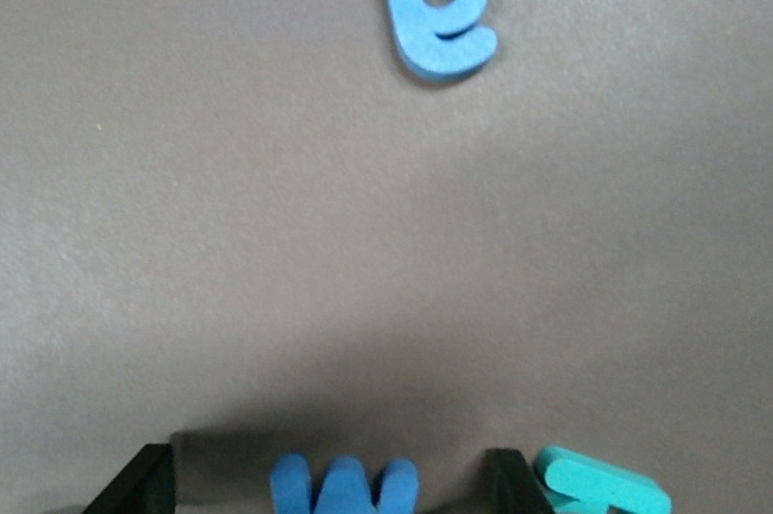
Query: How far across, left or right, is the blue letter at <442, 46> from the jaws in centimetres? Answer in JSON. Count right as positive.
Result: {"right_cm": 2.8}
